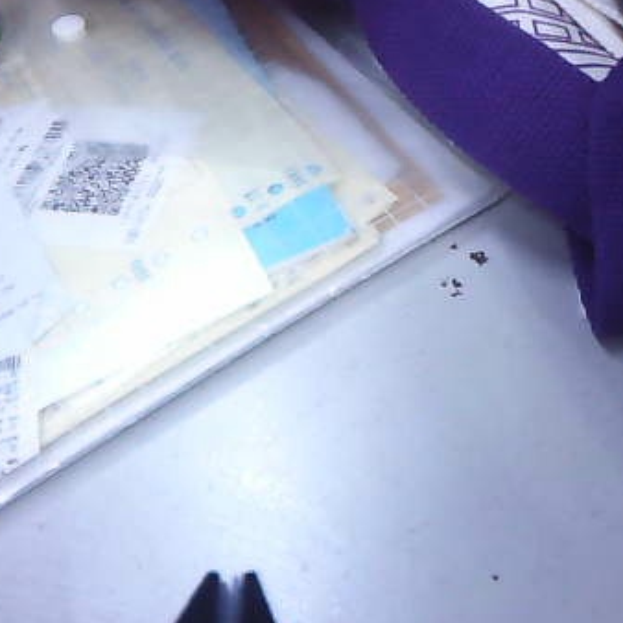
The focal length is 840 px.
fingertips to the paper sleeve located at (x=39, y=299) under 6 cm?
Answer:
nope
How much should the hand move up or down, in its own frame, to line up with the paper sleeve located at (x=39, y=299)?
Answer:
down: 5.4 cm
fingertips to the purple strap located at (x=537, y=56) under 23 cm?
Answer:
yep
